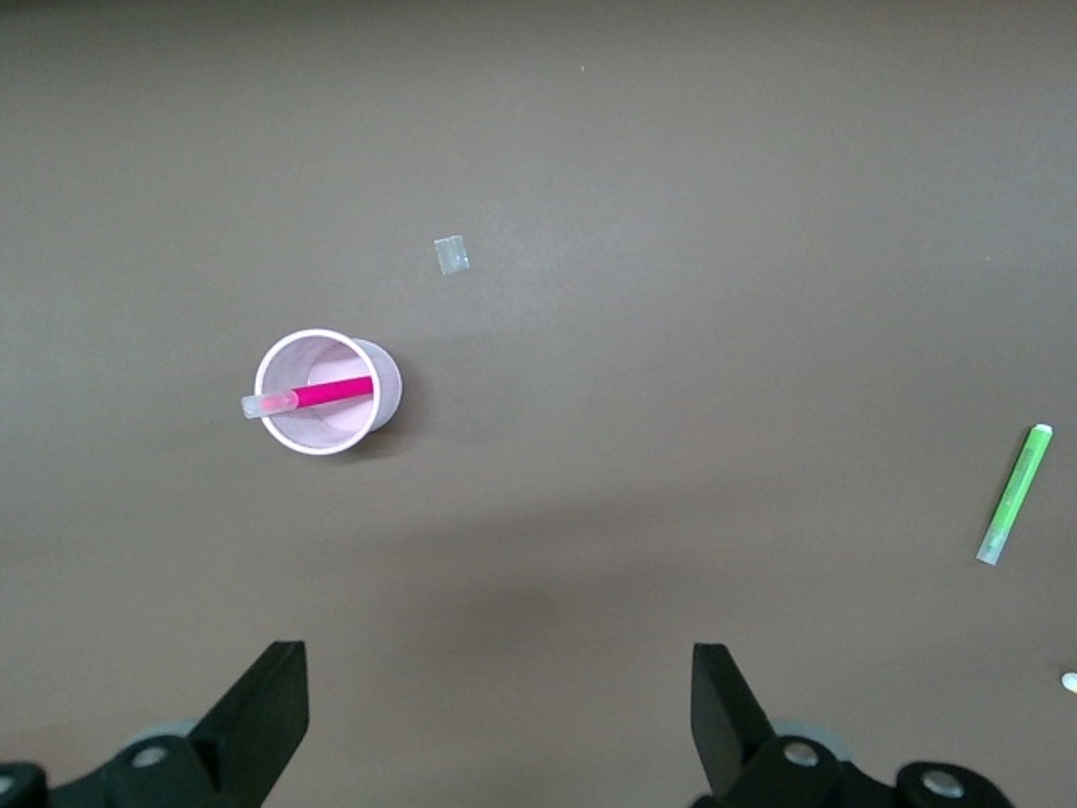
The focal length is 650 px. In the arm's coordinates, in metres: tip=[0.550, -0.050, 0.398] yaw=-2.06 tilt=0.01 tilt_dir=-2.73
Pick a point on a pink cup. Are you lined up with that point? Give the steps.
Pink cup: pixel (386, 404)
Where the gripper would land: (529, 441)
Offset right in the picture: about -0.111 m
Offset up in the picture: about 0.037 m
Picture right, in the arm's axes = (cos(yaw), sin(yaw)) = (cos(-2.06), sin(-2.06)) = (-0.470, -0.883)
Picture up, in the arm's axes = (-sin(yaw), cos(yaw)) = (0.883, -0.470)
Move = offset right * picture right + offset up * picture up = -0.111 * (-0.470, -0.883) + 0.037 * (0.883, -0.470) = (0.085, 0.081) m
Goal = tip + move = (0.550, -0.050) + (0.085, 0.081) = (0.635, 0.031) m
Length of the move = sqrt(0.085^2 + 0.081^2) = 0.117 m
Lined up (within 0.02 m)? 0.117 >= 0.02, so no
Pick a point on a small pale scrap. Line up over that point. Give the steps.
Small pale scrap: pixel (450, 255)
Where the gripper would land: (529, 441)
Offset right in the picture: about -0.062 m
Offset up in the picture: about 0.157 m
Picture right, in the arm's axes = (cos(yaw), sin(yaw)) = (cos(-2.06), sin(-2.06)) = (-0.470, -0.883)
Picture up, in the arm's axes = (-sin(yaw), cos(yaw)) = (0.883, -0.470)
Move = offset right * picture right + offset up * picture up = -0.062 * (-0.470, -0.883) + 0.157 * (0.883, -0.470) = (0.168, -0.019) m
Goal = tip + move = (0.550, -0.050) + (0.168, -0.019) = (0.718, -0.069) m
Length of the move = sqrt(0.168^2 + (-0.019)^2) = 0.169 m
Lined up already (within 0.02 m)? 0.169 >= 0.02, so no
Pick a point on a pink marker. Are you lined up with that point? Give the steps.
Pink marker: pixel (328, 393)
Where the gripper would land: (529, 441)
Offset right in the picture: about -0.152 m
Offset up in the picture: about 0.048 m
Picture right, in the arm's axes = (cos(yaw), sin(yaw)) = (cos(-2.06), sin(-2.06)) = (-0.470, -0.883)
Picture up, in the arm's axes = (-sin(yaw), cos(yaw)) = (0.883, -0.470)
Move = offset right * picture right + offset up * picture up = -0.152 * (-0.470, -0.883) + 0.048 * (0.883, -0.470) = (0.114, 0.112) m
Goal = tip + move = (0.550, -0.050) + (0.114, 0.112) = (0.664, 0.062) m
Length of the move = sqrt(0.114^2 + 0.112^2) = 0.160 m
Lined up (within 0.02 m)? 0.160 >= 0.02, so no
